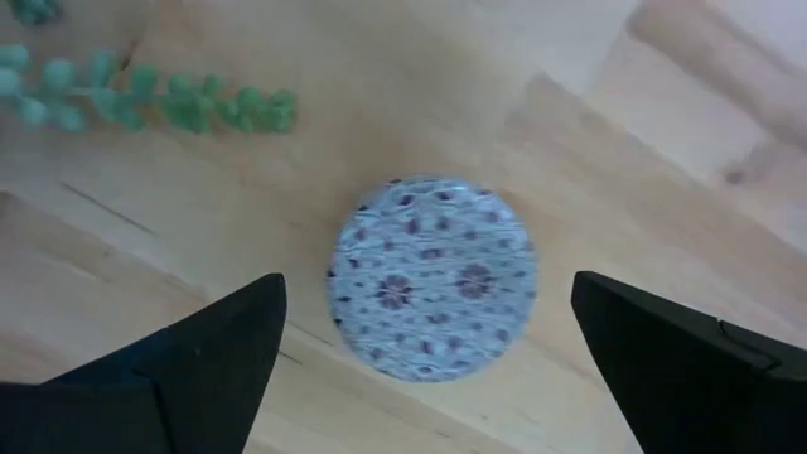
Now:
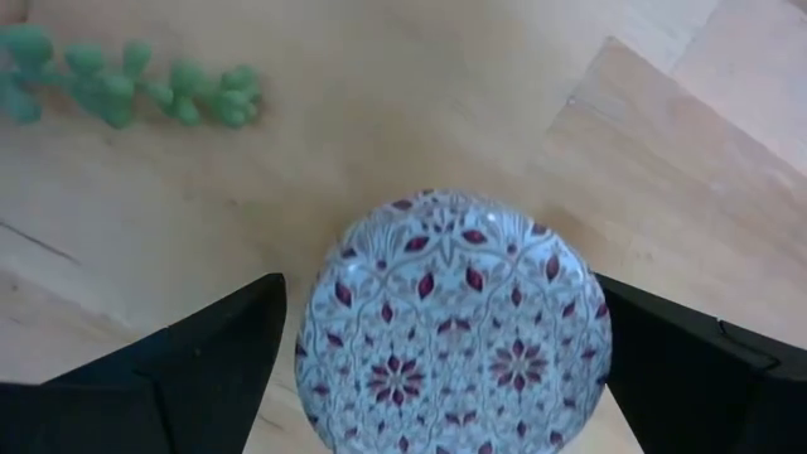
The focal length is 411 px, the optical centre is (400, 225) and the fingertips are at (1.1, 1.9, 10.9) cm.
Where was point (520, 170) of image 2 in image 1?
[480, 165]
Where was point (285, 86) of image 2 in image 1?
[314, 104]
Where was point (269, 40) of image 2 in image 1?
[303, 72]
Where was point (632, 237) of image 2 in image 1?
[565, 215]
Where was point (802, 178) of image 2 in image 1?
[684, 171]
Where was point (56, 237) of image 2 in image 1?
[144, 217]
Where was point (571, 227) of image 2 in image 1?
[520, 206]
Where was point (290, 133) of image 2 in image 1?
[316, 138]
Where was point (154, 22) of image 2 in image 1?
[227, 60]
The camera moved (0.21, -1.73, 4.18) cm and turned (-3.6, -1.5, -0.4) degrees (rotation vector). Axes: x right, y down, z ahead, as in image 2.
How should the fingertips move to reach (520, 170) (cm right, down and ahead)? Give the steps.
Same point in image 1: (480, 165)
Lens distortion: small
Corrected for the turn = (480, 165) rotated by (3.6, 1.5, 0.4) degrees = (493, 139)
Disparity in y = 139 - 170 = -31 px
Pixels from centre = 139 - 225 = -86 px
Depth = (focal length × move down - pixels from centre × move ahead) / disparity = (411 × (-1.73) - (-86) × 4.18) / (-31) = (-711.03 - (-359.48)) / (-31) = -351.55 / (-31) = 11.3 cm
Right of the camera = (x - centre x) × depth / focal length = (520 - 400) × 11.3 / 411 = 3.3 cm
Down from the camera = (y - centre y) × depth / focal length = (170 - 225) × 11.3 / 411 = -1.5 cm
Offset = (right, down, depth) - fingertips = (3.3, -1.5, 11.3) - (1.1, 1.9, 10.9) = (2.2, -3.4, 0.4) cm
If I closed now, would that point be between the fingertips? no
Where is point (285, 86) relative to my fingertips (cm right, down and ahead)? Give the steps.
Same point in image 1: (314, 104)
Lens distortion: small
Corrected for the turn = (314, 104) rotated by (3.6, 1.5, 0.4) degrees = (324, 76)
Disparity in x = 324 - 285 = 39 px
Pixels from centre = 324 - 400 = -76 px
Depth = (focal length × move right - pixels from centre × move ahead) / disparity = (411 × 0.21 - (-76) × 4.18) / 39 = (86.31 - (-317.68)) / 39 = 403.99 / 39 = 10.4 cm
Right of the camera = (x - centre x) × depth / focal length = (285 - 400) × 10.4 / 411 = -2.9 cm
Down from the camera = (y - centre y) × depth / focal length = (86 - 225) × 10.4 / 411 = -3.5 cm
Offset = (right, down, depth) - fingertips = (-2.9, -3.5, 10.4) - (1.1, 1.9, 10.9) = (-4.0, -5.4, -0.5) cm
If I closed now, would that point be between the fingertips? no
